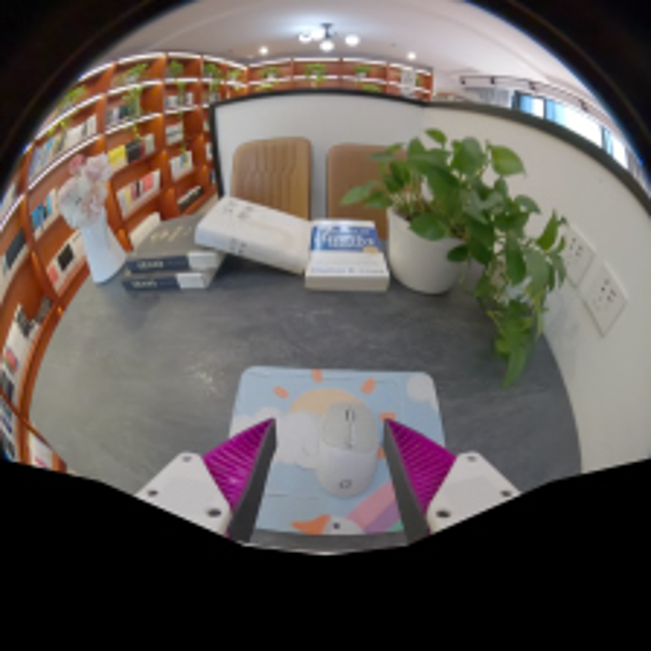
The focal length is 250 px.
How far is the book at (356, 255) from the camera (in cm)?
45.7
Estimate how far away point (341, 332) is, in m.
0.370
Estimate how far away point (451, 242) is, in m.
0.331
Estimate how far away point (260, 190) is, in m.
1.134
